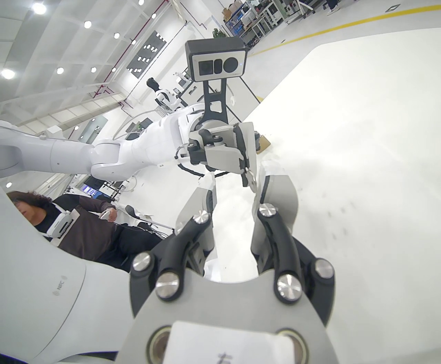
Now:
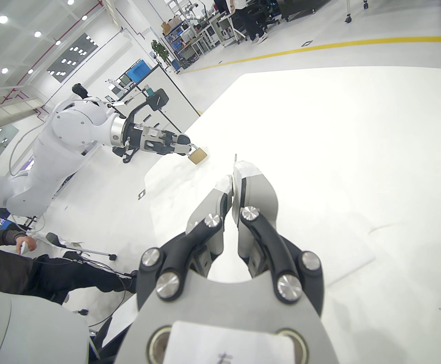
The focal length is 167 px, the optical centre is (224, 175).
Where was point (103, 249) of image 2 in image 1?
[168, 223]
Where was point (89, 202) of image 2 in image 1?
[157, 183]
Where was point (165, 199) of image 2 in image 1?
[223, 189]
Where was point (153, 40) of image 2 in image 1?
[215, 29]
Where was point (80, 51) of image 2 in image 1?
[152, 48]
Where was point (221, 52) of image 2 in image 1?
[284, 30]
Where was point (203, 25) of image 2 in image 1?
[264, 4]
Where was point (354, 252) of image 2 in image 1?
out of view
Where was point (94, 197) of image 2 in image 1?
[161, 179]
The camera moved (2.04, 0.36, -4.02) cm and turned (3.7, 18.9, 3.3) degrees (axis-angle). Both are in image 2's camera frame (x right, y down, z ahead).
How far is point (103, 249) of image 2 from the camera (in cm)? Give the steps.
Same point in image 1: (168, 223)
Lens distortion: too large to triangulate
Depth ≈ 192.1 cm
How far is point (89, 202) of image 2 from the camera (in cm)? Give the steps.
Same point in image 1: (157, 183)
Lens distortion: too large to triangulate
Depth ≈ 311.3 cm
